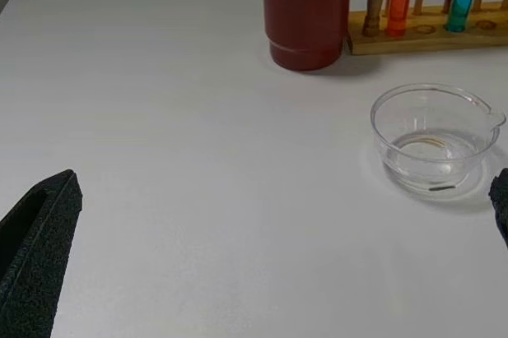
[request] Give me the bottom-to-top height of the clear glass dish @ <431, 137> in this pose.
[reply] It's 0.027 m tall.
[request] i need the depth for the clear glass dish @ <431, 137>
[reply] It's roughly 0.409 m from the lens.
